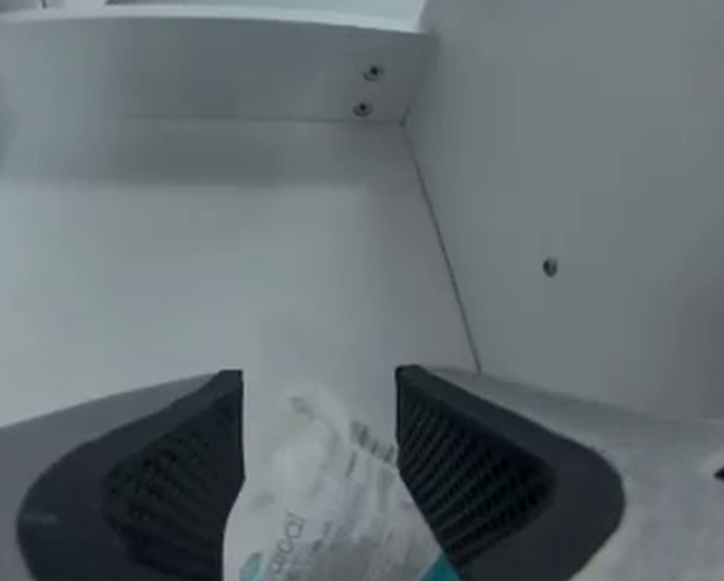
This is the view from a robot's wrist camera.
How far from the camera would you say the open drawer at (197, 79) is?

19.9 cm.

Point (579, 56): less than 5 cm from camera?

No.

Please give distance of the open drawer at (197, 79) from point (287, 169).

8.4 cm.

Between point (194, 162) and point (328, 408), how far is it?

16.5 cm.

How much farther from the camera is point (194, 162) than point (328, 408)?

3.3 cm.

Find the depth of point (209, 353).

17.9 cm.

